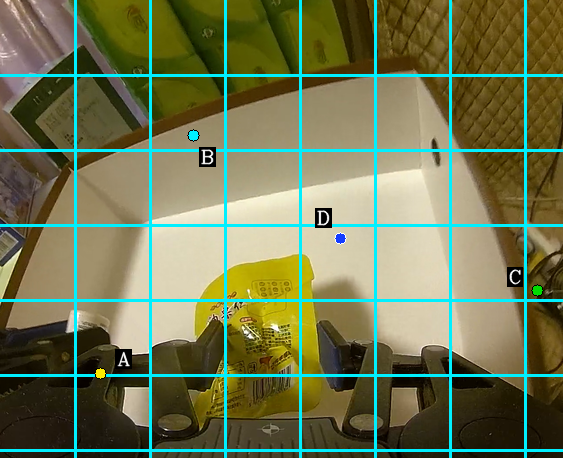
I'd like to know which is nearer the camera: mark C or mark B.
Mark B
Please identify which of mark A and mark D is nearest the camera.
Mark A
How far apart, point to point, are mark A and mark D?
Approx. 22.7 centimetres
